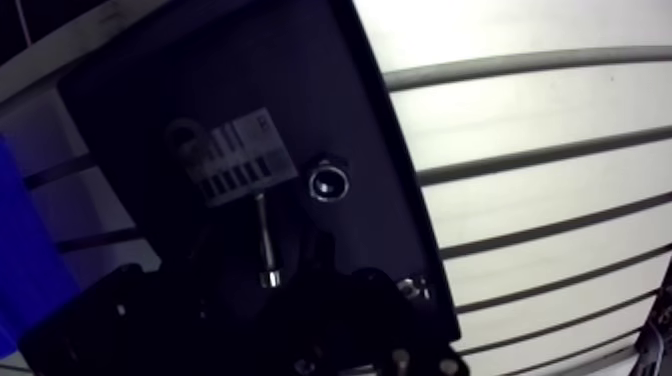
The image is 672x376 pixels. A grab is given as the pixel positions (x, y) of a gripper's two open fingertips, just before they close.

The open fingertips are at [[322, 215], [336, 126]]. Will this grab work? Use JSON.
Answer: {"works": true}

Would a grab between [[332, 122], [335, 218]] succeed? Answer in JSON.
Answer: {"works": true}

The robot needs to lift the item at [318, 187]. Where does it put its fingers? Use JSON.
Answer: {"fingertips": [[284, 172], [373, 174]]}

